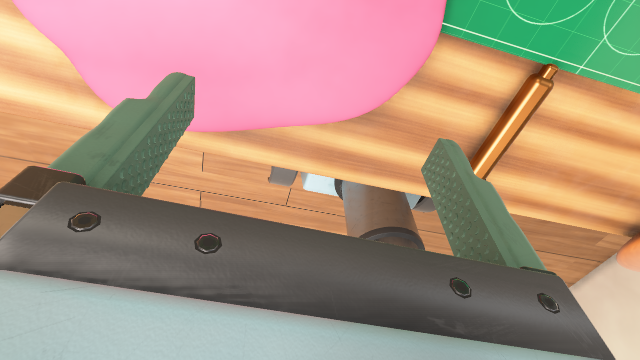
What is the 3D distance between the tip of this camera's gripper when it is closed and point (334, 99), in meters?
0.175

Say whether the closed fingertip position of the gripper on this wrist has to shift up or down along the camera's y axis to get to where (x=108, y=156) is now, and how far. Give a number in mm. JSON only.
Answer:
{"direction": "down", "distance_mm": 18}

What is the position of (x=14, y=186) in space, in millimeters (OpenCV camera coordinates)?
(-64, 1, 68)

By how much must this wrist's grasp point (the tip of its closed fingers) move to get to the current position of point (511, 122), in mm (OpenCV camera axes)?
(203, -36, 194)

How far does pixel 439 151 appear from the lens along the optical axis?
0.148 m

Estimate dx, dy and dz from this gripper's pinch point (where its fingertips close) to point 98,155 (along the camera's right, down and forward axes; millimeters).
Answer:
(-57, 18, -65)

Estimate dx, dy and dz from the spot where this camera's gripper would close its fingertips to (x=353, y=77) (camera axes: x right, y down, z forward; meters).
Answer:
(0.032, -0.071, 0.152)

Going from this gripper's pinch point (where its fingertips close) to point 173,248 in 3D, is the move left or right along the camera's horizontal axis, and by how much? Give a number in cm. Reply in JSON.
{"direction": "left", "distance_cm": 2.5}

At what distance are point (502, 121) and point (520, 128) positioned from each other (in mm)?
19

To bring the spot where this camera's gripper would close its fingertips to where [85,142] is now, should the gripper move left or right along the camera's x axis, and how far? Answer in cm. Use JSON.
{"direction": "left", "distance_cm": 6.3}

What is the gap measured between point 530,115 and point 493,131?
38 mm

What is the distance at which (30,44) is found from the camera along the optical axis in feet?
0.987

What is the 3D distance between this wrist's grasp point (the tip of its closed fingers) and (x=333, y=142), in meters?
0.230

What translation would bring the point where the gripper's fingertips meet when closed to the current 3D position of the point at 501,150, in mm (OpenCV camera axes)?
(202, -8, 211)

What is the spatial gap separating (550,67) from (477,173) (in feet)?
0.417

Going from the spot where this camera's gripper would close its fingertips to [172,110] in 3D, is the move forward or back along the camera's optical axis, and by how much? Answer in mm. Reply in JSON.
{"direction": "back", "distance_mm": 34}

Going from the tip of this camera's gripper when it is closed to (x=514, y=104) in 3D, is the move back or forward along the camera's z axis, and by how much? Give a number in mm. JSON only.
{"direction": "forward", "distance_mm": 189}

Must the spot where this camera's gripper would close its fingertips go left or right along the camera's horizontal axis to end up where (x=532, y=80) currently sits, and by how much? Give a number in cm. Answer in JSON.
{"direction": "right", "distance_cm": 21.1}

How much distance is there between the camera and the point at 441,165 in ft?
0.476

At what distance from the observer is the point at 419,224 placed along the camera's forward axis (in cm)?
157.5
